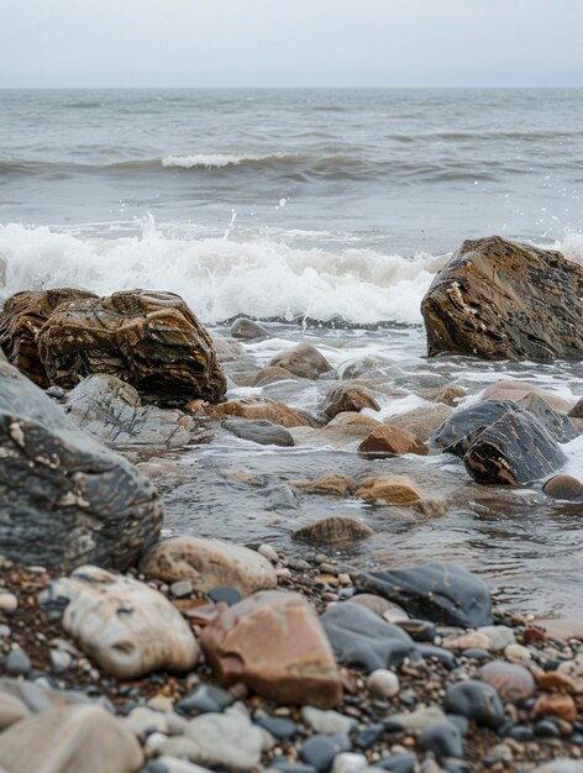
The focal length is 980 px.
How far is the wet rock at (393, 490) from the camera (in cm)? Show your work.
Opposite edges: (355, 492), (421, 492)
Real span ≈ 34.9 cm
Span in pixels = 421 − 355 = 66 px
Distance from the camera = focal length × real span / span in pixels = 980 × 34.9 / 66 = 518.2 cm
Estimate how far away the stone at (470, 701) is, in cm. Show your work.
Opposite edges: (446, 691), (504, 716)
Real span ≈ 18.4 cm
Span in pixels = √((504 − 446)² + (716 − 691)²) = 63 px
Distance from the camera = focal length × real span / span in pixels = 980 × 18.4 / 63 = 286.2 cm
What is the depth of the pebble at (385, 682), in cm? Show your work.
Opposite edges: (366, 684), (399, 684)
Real span ≈ 9.8 cm
Span in pixels = 399 − 366 = 33 px
Distance from the camera = focal length × real span / span in pixels = 980 × 9.8 / 33 = 291.0 cm
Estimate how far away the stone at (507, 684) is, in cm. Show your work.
Opposite edges: (479, 678), (533, 678)
Real span ≈ 16.6 cm
Span in pixels = 533 − 479 = 54 px
Distance from the camera = focal length × real span / span in pixels = 980 × 16.6 / 54 = 301.3 cm
